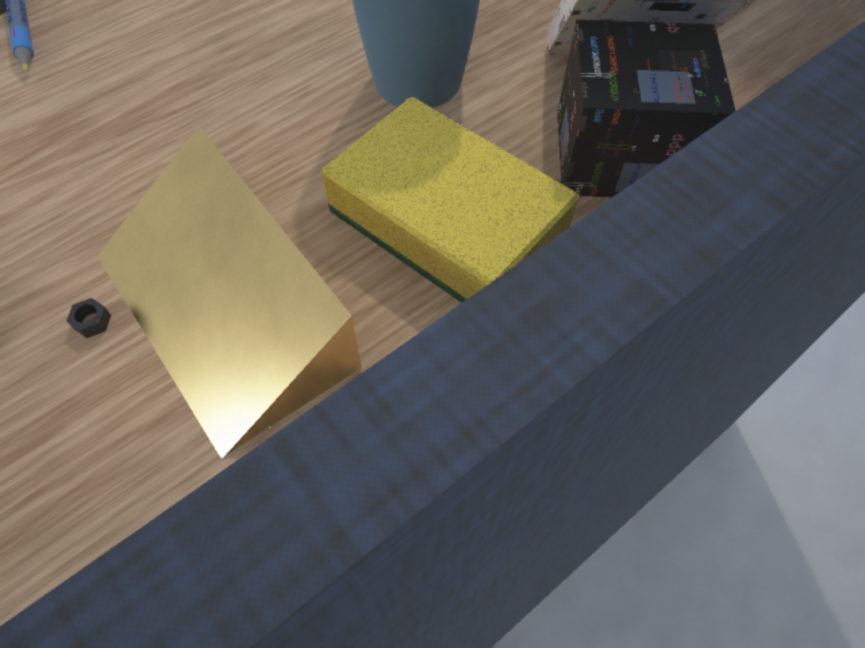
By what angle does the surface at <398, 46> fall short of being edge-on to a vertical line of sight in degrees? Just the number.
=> 7
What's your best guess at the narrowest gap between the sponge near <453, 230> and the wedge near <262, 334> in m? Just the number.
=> 0.039
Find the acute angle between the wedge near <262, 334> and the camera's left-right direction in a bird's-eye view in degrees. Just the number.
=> 53
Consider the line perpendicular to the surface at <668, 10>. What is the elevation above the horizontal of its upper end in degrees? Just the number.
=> 39
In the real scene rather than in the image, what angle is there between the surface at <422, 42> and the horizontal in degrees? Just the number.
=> 84
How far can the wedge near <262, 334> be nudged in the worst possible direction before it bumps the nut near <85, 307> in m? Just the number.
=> 0.009
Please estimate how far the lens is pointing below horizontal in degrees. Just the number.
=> 60
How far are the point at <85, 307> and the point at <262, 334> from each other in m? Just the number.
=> 0.100
